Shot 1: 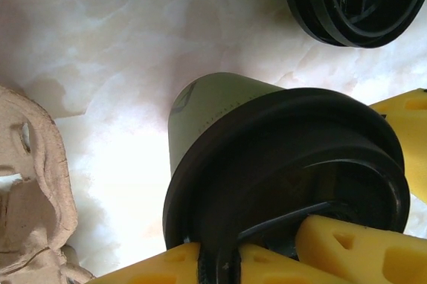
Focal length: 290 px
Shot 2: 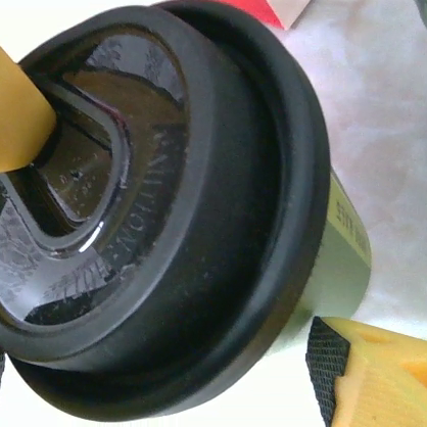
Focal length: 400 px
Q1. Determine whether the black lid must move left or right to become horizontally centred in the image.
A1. right

